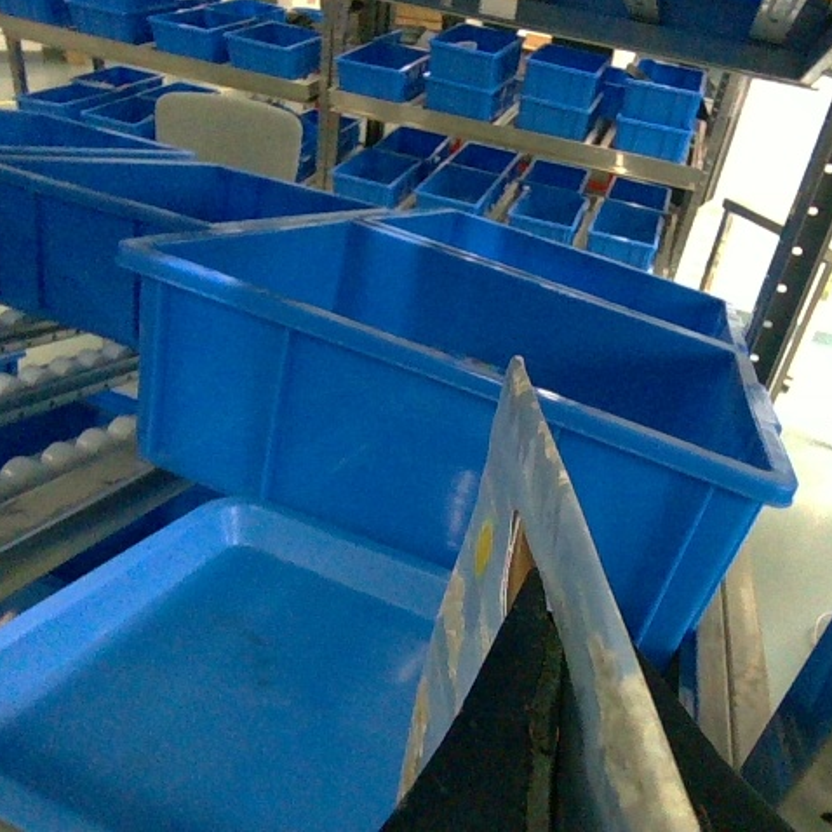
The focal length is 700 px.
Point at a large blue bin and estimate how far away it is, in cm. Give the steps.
Pixel: (653, 465)
Opposite edges: (142, 290), (749, 525)
Size in pixels = sqrt((749 - 142)^2 + (525 - 290)^2) = 651 px
Physical size ≈ 43.1 cm
Depth = focal length * physical size / size in pixels = 700 * 43.1 / 651 = 46.3 cm
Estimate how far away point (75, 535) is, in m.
0.475
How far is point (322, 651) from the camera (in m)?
0.432
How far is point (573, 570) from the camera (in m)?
0.084
